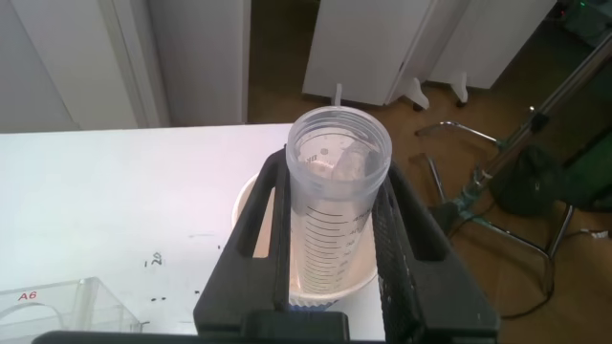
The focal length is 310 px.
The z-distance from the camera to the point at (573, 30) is 2.7 metres.
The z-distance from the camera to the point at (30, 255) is 0.2 metres.
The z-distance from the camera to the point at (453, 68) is 1.6 metres.
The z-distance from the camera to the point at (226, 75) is 0.9 metres.
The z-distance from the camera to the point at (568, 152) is 1.6 metres.
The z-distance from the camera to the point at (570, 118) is 1.8 metres.
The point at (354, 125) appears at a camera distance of 0.1 metres.
